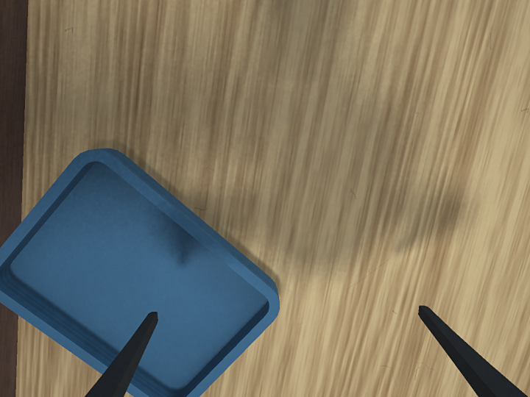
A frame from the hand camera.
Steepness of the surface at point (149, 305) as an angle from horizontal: 0 deg
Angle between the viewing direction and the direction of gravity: 11 deg
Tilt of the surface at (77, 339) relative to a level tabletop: 90 deg
